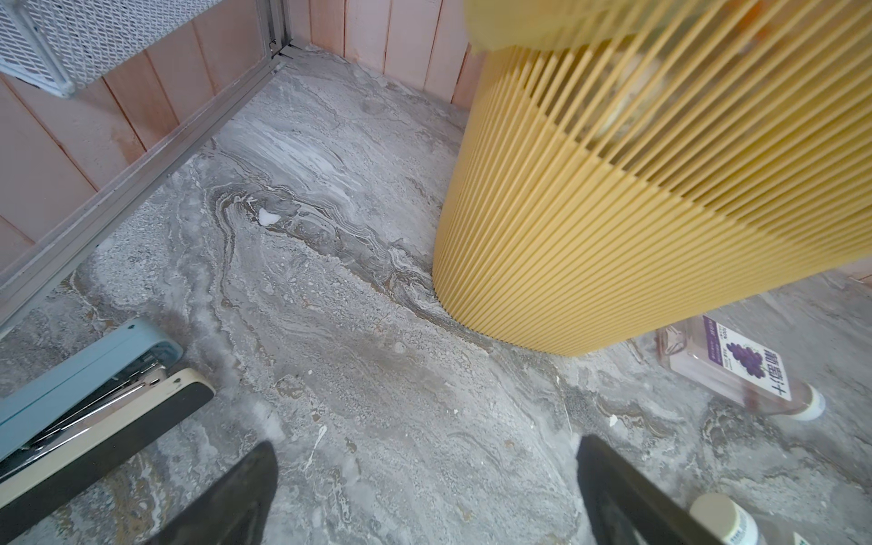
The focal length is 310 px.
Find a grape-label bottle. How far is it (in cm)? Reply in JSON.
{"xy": [704, 350], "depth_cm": 30.7}
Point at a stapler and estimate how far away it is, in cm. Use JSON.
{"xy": [83, 417], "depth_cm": 18.5}
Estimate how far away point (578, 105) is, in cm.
12.2
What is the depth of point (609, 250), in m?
0.165
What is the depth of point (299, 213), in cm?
31.9
